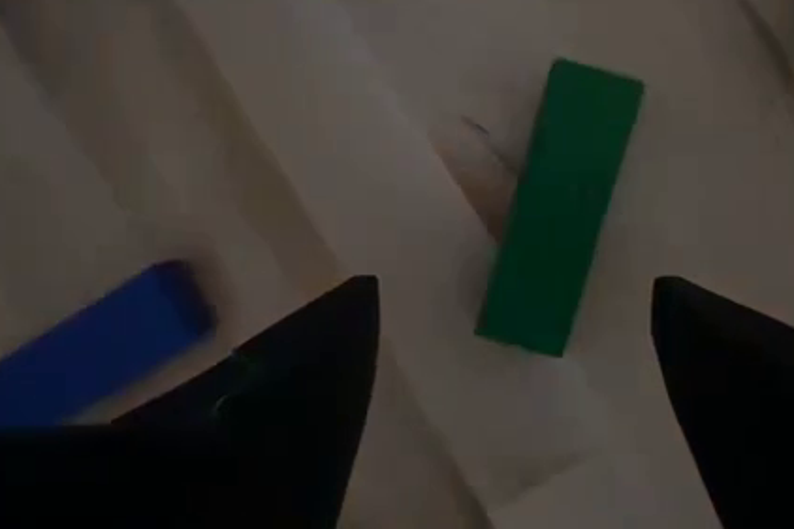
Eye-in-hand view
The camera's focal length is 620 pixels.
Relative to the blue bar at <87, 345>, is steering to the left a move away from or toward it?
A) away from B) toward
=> B
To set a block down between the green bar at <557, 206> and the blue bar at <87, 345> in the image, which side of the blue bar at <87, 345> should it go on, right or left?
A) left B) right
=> B
